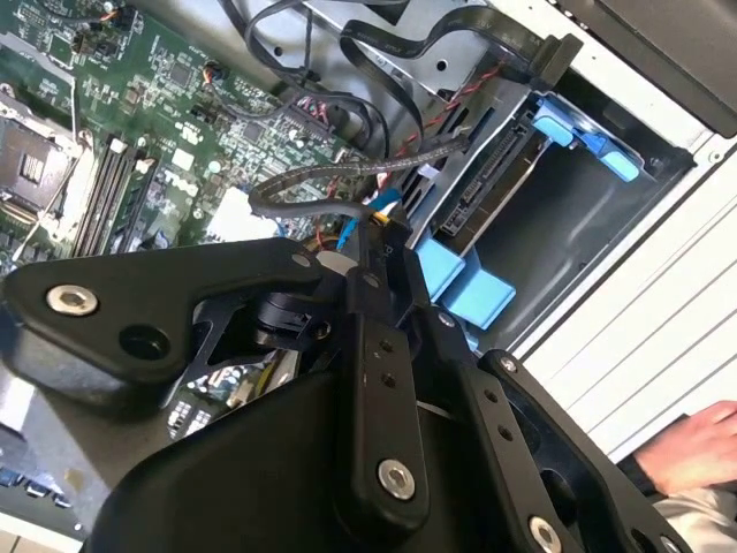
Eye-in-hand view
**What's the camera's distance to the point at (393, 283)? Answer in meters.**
0.144

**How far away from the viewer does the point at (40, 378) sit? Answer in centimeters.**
6.5

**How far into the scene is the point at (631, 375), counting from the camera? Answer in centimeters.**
41.6

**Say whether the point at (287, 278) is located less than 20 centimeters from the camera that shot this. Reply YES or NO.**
YES

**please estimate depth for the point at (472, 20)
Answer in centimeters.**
13.0

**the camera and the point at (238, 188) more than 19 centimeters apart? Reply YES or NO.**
YES

